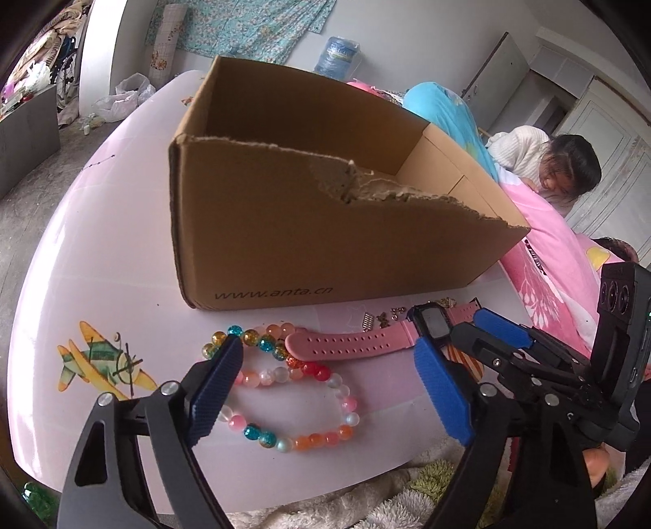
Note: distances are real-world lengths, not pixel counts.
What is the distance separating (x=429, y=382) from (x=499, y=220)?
13.4cm

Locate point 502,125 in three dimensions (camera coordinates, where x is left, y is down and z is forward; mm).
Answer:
(-2226, -1888, 2150)

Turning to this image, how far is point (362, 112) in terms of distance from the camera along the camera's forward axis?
0.903 ft

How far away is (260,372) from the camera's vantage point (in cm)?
14.3

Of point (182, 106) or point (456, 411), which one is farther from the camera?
point (182, 106)

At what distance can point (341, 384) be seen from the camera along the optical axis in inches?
6.30

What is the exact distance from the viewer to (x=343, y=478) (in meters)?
0.120

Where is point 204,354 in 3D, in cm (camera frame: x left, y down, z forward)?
(7.2, 4.7, 13.2)

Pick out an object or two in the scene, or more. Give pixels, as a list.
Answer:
- bead bracelets (293, 407)

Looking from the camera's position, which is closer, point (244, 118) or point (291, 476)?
point (291, 476)

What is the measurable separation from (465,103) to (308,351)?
90.2 cm

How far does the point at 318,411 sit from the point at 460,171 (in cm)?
29.3

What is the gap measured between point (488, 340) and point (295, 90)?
1.011ft

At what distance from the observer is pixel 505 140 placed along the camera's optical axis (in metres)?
0.628

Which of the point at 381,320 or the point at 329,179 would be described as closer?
the point at 329,179

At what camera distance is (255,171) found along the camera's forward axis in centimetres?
8.0

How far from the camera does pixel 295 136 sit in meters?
0.284

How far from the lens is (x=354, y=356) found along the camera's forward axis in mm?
161
